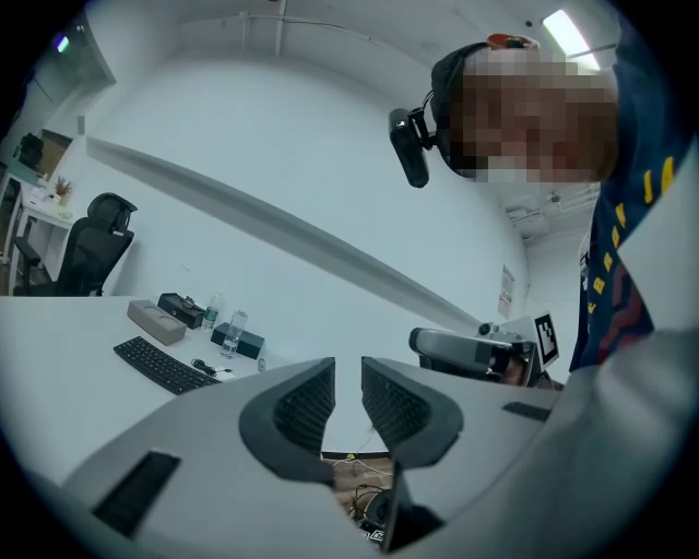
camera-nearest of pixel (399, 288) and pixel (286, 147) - pixel (286, 147)
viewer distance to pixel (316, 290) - 944 millimeters
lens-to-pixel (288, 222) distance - 870 millimeters
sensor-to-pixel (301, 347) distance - 899 millimeters
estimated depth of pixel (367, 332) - 1021 millimeters
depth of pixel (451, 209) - 1169 millimeters
